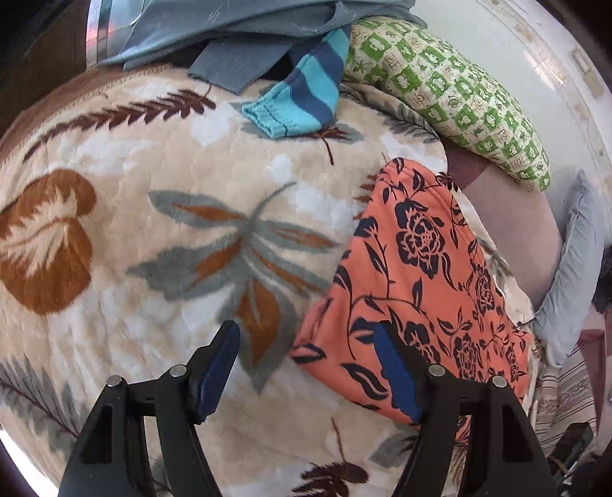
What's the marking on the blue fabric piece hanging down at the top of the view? It has alternating light blue and dark blue stripes.
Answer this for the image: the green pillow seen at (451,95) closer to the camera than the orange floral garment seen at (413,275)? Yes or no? No.
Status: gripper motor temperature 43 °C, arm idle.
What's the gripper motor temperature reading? 43 °C
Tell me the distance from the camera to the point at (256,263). 162 millimeters.
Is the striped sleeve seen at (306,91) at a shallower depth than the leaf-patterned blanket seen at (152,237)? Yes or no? No.
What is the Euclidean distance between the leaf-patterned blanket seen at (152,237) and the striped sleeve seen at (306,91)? 255 millimeters.
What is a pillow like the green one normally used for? It's normally used to support the head or body when resting.
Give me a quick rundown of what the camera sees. A bed or similar surface is covered by a cream blanket with large brown and grey leaves. An orange cloth with black flowers lies on it, with more blue-grey fabric at the top and pillows along the right. Two dark gripper fingers reach in from the bottom.
